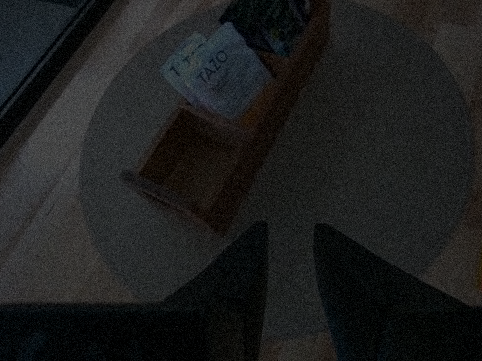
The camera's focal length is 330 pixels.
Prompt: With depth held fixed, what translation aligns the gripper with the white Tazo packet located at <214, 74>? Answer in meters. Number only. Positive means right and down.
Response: (-0.054, -0.049)

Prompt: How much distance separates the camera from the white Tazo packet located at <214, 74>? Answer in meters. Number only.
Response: 0.268

